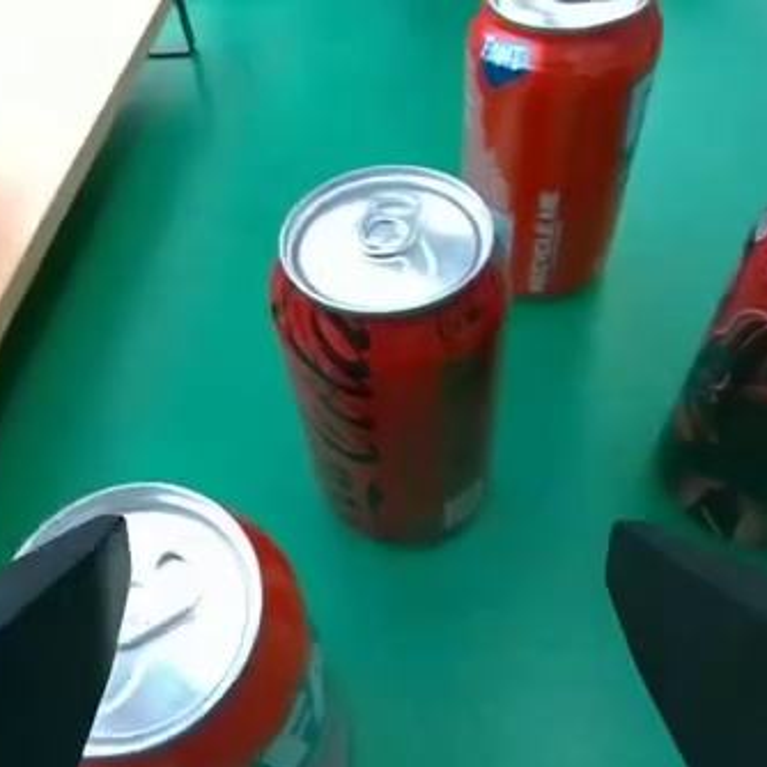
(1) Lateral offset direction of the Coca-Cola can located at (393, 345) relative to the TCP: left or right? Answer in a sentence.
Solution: Relative to the end effector, the Coca-Cola can located at (393, 345) falls on the right.
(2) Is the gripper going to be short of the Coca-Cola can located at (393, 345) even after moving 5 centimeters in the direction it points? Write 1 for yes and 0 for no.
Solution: 1
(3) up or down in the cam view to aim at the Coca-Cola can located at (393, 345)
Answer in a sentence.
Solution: In my own camera frame, to point at the Coca-Cola can located at (393, 345) I have to go up.
